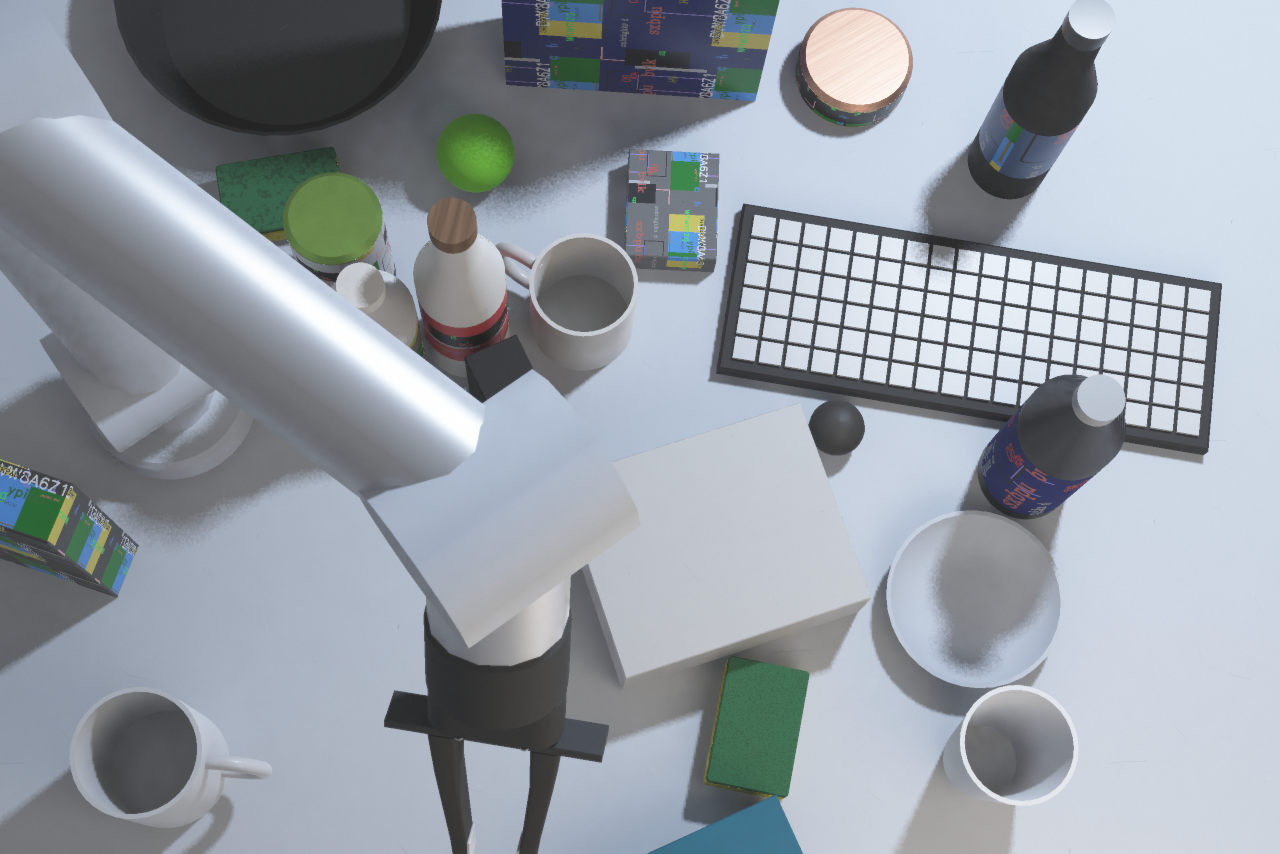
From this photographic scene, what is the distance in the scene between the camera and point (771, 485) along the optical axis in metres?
1.276

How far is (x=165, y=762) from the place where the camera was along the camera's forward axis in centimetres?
126.4

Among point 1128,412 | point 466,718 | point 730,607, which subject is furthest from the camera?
point 1128,412

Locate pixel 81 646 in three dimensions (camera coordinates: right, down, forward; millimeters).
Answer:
(-383, 151, 1286)

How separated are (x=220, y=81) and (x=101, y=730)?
1.609 feet

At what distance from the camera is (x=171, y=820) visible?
121.1 centimetres

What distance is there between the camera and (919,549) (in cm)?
131.6

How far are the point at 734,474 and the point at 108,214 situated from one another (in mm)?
575

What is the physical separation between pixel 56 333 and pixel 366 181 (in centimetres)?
35.4

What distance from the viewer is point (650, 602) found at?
1.251 meters

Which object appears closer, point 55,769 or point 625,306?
point 55,769

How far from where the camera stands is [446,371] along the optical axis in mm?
1347

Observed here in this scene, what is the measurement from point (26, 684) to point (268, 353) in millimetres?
574

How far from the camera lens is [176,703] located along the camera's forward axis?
1.175 metres

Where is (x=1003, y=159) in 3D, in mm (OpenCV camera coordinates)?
(261, -192, 1346)

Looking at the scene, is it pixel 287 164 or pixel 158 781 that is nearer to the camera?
pixel 158 781

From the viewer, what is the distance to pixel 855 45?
1.393m
